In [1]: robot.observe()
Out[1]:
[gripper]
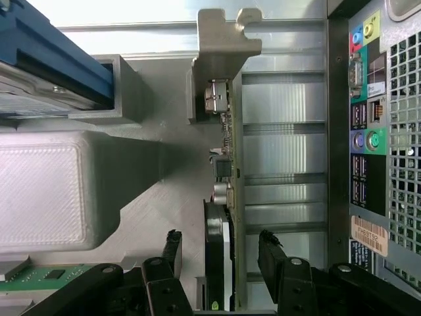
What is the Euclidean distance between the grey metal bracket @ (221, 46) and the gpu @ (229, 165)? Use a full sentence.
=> Measured point to point, the grey metal bracket @ (221, 46) and the gpu @ (229, 165) are 6.0 centimeters apart.
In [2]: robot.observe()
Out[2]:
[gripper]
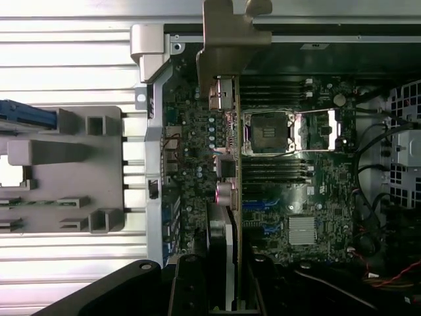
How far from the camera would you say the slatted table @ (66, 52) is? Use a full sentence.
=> The estimated depth of the slatted table @ (66, 52) from the camera is 42.6 centimeters.
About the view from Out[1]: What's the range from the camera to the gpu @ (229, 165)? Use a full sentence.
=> The estimated depth of the gpu @ (229, 165) from the camera is 12.5 centimeters.
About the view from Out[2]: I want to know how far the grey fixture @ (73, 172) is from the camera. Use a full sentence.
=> The camera is separated from the grey fixture @ (73, 172) by 42.6 centimeters.
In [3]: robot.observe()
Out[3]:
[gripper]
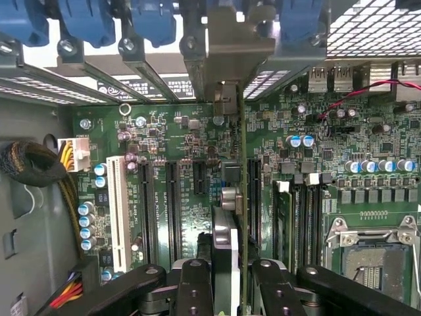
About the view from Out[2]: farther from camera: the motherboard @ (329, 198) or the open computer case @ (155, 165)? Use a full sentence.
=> When the motherboard @ (329, 198) and the open computer case @ (155, 165) are compared by camera distance, the farther is the motherboard.
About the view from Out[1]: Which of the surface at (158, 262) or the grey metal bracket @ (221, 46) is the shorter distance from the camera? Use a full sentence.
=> Weighing the surface at (158, 262) against the grey metal bracket @ (221, 46) for camera distance, the nearer is the grey metal bracket @ (221, 46).
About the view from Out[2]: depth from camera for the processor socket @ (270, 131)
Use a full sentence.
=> The distance between the lens and the processor socket @ (270, 131) is 41.3 centimeters.
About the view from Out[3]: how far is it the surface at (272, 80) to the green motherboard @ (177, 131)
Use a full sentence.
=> The 3D distance between the surface at (272, 80) and the green motherboard @ (177, 131) comes to 9.5 centimeters.
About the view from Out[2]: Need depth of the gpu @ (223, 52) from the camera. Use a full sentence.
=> From the lens, the gpu @ (223, 52) is about 10.6 centimeters away.
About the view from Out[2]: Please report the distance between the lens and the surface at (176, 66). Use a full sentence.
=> The depth of the surface at (176, 66) is 32.4 centimeters.
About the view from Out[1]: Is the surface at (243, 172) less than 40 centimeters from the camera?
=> Yes.
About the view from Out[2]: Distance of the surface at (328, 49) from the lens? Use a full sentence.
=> From the lens, the surface at (328, 49) is about 29.3 centimeters away.
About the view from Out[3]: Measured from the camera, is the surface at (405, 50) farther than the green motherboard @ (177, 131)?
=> No.
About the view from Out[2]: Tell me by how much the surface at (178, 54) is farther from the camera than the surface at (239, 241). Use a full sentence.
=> The camera's distance to the surface at (178, 54) is greater than its distance to the surface at (239, 241) by 14.9 centimeters.
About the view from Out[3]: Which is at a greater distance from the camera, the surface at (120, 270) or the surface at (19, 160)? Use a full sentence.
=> Between the surface at (120, 270) and the surface at (19, 160), the greater distance from the camera belongs to the surface at (120, 270).
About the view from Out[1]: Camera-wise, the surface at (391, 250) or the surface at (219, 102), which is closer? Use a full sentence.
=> Between the surface at (391, 250) and the surface at (219, 102), the lens is nearest to the surface at (219, 102).
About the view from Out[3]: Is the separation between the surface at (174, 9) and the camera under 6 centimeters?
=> No.
